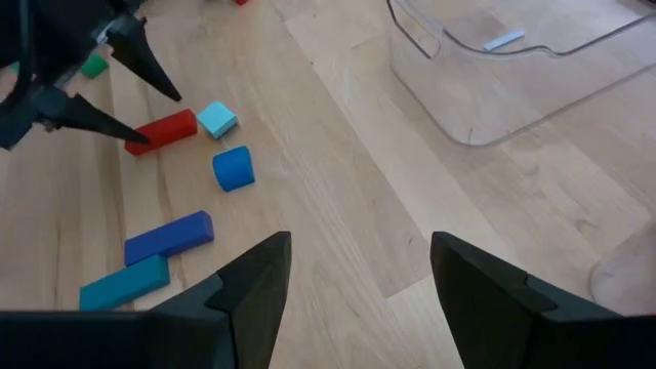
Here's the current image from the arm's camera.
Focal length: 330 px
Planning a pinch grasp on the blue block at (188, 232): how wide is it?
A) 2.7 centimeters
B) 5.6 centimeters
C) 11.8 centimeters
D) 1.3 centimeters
A) 2.7 centimeters

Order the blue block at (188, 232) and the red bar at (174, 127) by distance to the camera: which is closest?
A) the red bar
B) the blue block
B) the blue block

